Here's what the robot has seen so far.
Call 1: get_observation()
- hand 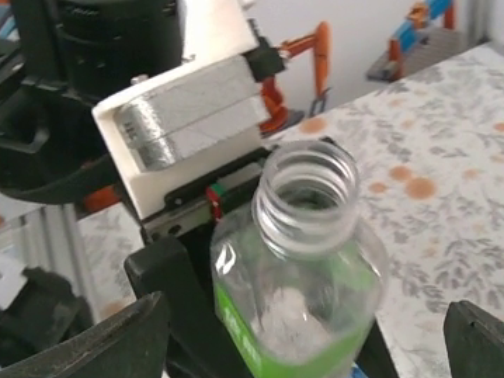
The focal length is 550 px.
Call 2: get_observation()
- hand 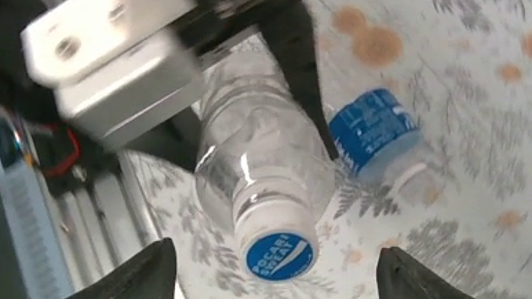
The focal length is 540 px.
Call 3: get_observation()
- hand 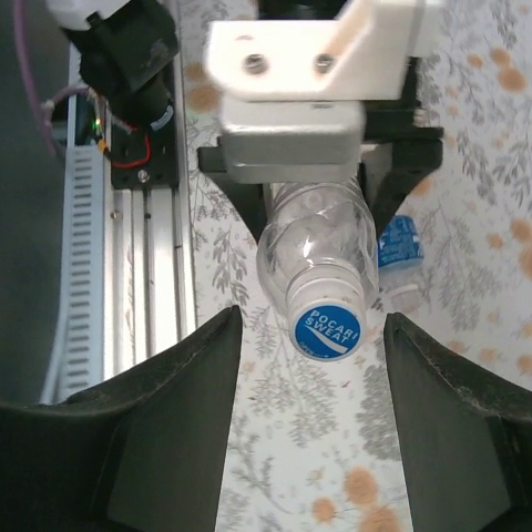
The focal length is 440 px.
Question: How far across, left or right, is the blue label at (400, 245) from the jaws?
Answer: 8.0 centimeters to the right

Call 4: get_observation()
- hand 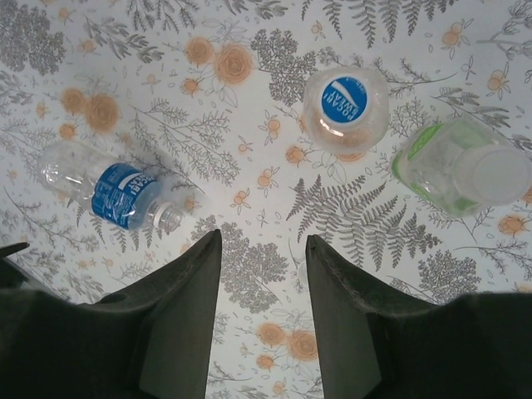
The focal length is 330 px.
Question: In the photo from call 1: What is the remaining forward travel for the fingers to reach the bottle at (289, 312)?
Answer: 2.3 centimeters

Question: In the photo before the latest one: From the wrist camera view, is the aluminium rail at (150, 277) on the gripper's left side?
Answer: yes

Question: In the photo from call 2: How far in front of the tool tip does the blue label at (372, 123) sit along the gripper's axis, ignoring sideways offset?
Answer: 22.1 centimeters

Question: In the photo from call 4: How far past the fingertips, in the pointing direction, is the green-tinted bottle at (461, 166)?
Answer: 4.8 centimeters

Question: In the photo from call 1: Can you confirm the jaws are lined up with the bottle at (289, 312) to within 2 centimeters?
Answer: no

